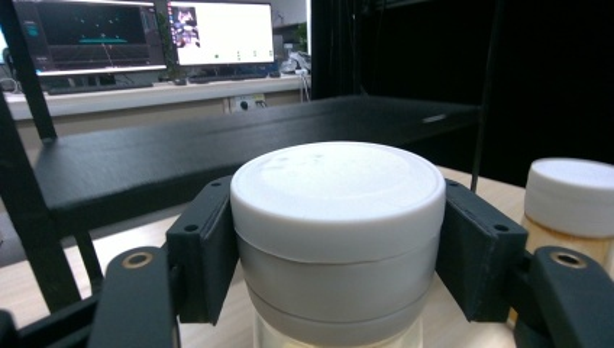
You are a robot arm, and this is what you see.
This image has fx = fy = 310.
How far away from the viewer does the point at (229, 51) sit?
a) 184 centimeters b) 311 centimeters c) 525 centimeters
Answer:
a
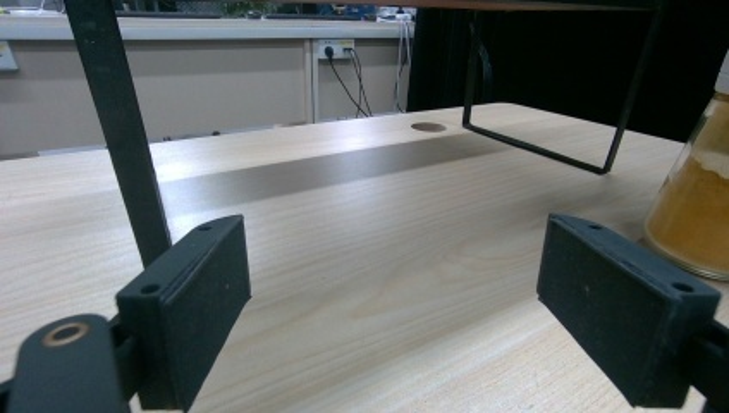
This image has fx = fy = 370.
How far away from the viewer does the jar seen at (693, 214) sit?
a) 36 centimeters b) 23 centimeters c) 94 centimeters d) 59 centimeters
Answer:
b
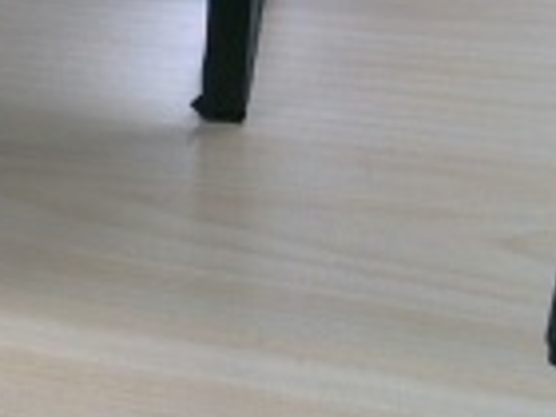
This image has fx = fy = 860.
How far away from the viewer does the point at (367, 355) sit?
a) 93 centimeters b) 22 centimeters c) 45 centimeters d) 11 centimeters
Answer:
b
